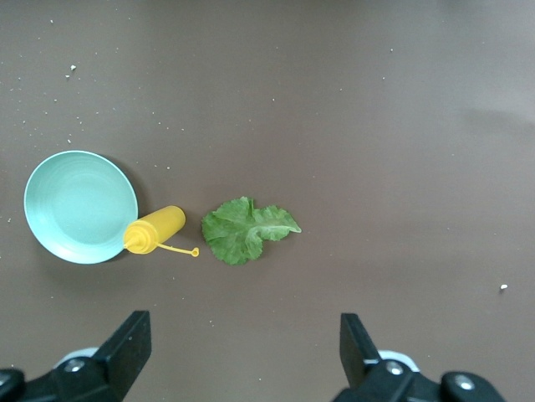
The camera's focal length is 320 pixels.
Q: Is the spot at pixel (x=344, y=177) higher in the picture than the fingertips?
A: Yes
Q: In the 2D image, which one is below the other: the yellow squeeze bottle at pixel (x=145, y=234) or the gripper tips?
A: The gripper tips
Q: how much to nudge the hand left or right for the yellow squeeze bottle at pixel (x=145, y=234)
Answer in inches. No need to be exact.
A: Left by 6in
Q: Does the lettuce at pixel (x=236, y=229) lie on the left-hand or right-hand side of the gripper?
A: Left
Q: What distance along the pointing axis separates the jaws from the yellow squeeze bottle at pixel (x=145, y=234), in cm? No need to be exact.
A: 27cm
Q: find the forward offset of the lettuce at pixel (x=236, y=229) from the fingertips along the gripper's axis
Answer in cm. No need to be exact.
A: 40cm
